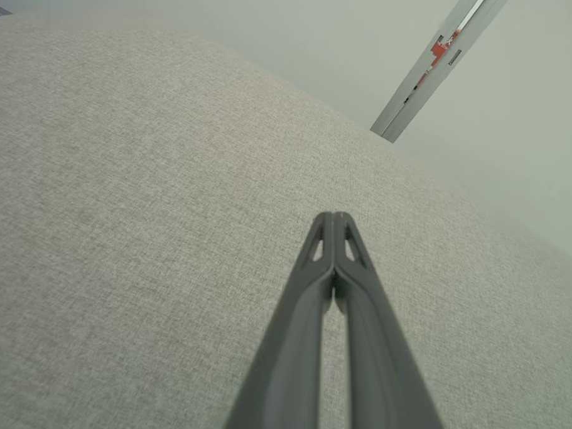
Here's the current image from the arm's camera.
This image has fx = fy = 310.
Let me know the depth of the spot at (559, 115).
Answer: 619 millimeters
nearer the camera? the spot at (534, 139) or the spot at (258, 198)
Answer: the spot at (258, 198)
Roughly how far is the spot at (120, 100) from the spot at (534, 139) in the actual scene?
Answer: 846 millimeters
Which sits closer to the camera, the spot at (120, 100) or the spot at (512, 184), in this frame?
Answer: the spot at (120, 100)
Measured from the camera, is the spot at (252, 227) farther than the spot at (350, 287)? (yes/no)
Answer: yes
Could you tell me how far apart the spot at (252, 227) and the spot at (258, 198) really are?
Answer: 28 millimeters
